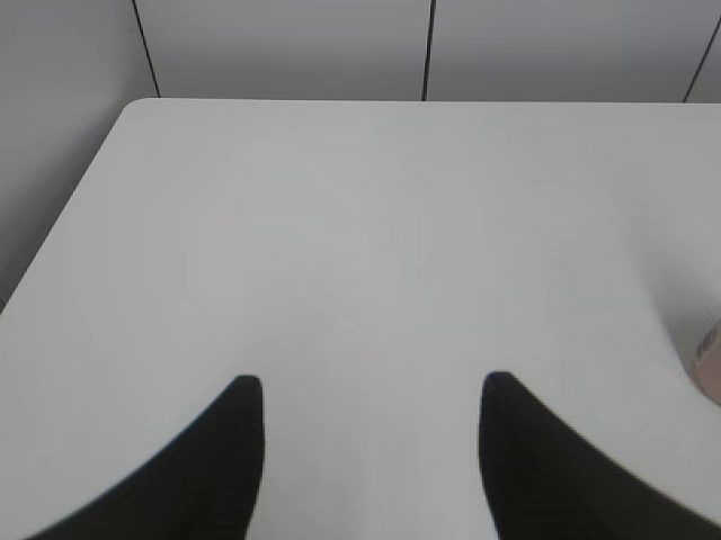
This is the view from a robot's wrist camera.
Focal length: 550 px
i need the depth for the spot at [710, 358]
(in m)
Roughly 0.403 m

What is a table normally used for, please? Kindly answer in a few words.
Holding things up for use

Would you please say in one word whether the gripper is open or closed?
Open

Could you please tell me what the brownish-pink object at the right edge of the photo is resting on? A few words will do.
On the white table

